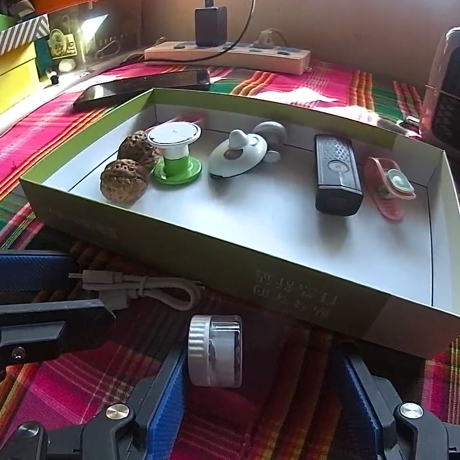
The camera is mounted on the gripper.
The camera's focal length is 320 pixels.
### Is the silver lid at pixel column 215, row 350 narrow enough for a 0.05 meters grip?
Yes.

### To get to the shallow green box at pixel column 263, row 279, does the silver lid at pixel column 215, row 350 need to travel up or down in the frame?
Up.

